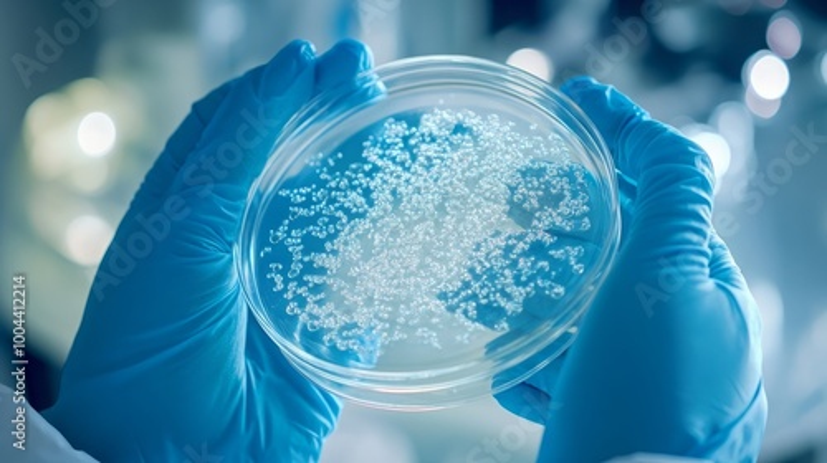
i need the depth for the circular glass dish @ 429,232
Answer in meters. It's about 0.294 meters away.
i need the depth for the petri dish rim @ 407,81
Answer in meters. It's about 0.314 meters away.
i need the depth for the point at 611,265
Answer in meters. It's about 0.281 meters away.
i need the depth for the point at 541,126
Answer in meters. It's about 0.305 meters away.
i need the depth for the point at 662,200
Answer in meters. It's about 0.286 meters away.
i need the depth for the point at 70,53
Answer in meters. It's about 0.422 meters away.
